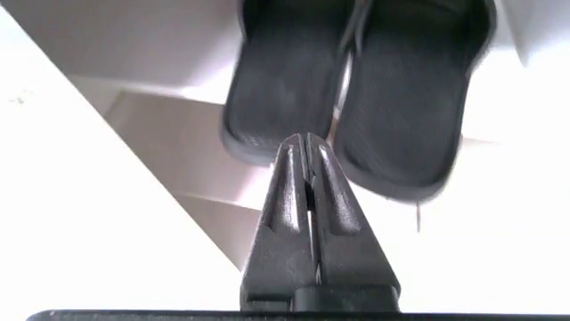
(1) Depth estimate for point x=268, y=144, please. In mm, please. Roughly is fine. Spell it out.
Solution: two hundred thirty-two millimetres
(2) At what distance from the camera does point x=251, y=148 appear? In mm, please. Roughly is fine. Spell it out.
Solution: two hundred thirty-two millimetres
